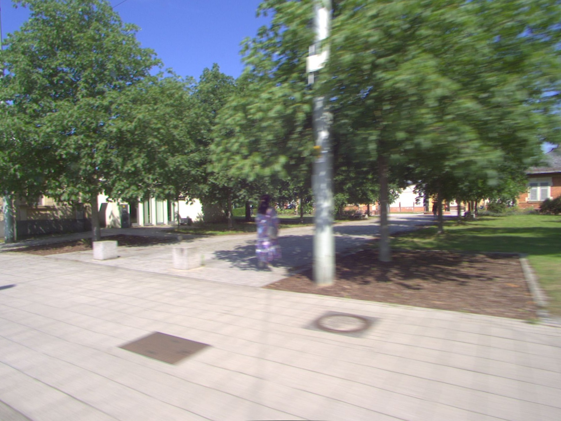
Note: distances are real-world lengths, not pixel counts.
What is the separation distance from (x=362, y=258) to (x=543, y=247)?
18.9 feet

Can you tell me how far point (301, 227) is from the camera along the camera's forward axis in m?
6.55

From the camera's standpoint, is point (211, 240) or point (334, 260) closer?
point (334, 260)

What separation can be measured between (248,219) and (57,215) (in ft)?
51.1

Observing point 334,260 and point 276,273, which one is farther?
point 334,260

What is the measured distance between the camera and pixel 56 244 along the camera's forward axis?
14.1 metres

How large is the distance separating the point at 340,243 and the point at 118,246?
8.47 meters

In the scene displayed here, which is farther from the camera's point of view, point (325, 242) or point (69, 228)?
point (69, 228)

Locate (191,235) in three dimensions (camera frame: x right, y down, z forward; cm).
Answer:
(-458, 124, 1793)

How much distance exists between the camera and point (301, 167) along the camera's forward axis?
655 centimetres

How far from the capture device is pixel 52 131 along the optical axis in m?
11.1

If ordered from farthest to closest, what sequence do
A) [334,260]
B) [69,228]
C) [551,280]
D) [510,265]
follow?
[69,228], [334,260], [510,265], [551,280]

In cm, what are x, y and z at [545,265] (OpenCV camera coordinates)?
(532, 105, 682)

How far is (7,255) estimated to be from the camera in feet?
37.7

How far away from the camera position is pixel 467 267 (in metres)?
7.60

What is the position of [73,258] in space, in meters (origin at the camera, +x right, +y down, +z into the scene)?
(-6.17, 1.37, 10.34)

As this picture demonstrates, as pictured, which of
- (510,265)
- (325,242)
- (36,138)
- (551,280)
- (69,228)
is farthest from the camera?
(69,228)

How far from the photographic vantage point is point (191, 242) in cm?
1433

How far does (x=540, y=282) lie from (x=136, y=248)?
38.0ft

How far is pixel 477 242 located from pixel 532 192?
1465 inches

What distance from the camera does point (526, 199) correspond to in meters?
40.8

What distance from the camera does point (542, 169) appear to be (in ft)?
130

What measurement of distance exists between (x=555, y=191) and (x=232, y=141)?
45926 mm
